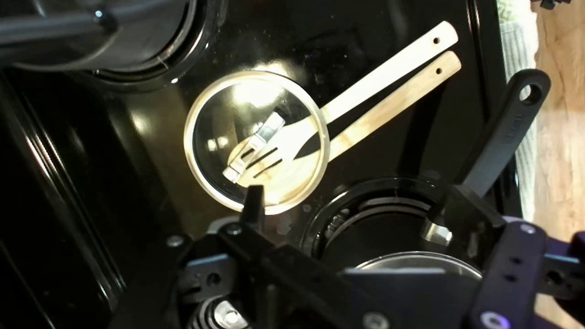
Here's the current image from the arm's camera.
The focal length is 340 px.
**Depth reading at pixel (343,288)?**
79 mm

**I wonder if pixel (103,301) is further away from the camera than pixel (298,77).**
yes

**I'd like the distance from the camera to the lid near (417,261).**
338 mm

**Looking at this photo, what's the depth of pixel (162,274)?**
92 mm

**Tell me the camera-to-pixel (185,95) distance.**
399 mm

